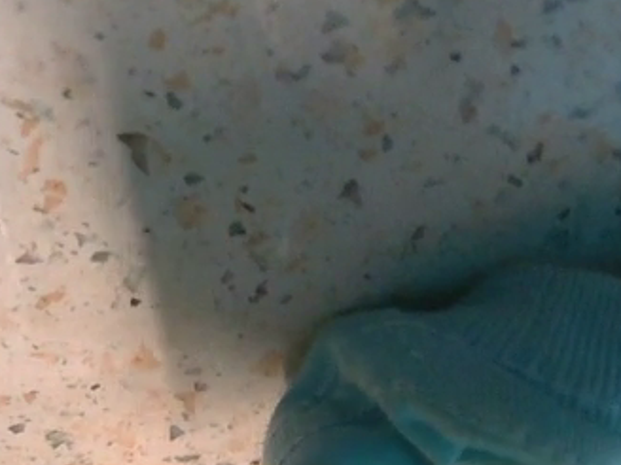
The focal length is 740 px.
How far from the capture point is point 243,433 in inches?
4.28

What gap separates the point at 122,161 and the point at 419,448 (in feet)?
0.170

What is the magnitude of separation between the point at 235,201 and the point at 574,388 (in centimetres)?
5.0

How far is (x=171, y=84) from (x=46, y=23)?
0.013 meters

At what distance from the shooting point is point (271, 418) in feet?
0.335

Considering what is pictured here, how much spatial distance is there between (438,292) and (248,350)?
27 millimetres

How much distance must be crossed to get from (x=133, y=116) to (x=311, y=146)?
0.065 feet

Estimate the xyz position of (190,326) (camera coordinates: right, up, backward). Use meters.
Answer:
(-0.015, -0.012, -0.093)

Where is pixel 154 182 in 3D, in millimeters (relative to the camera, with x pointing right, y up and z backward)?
(-17, 5, -79)

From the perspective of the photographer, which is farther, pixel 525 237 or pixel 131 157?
pixel 525 237

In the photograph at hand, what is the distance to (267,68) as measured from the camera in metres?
0.075

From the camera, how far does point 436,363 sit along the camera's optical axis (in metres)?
0.094

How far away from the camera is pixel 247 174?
0.082 m

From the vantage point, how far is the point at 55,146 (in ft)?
0.239

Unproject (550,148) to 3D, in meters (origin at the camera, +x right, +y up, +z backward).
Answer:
(0.030, 0.010, -0.093)

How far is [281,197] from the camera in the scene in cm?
8.5

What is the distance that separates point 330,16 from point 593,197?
0.048 m

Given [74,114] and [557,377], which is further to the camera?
[557,377]

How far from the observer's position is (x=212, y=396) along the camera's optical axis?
0.333 ft

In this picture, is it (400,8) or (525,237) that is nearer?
(400,8)

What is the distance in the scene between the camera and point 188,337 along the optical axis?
0.094 m
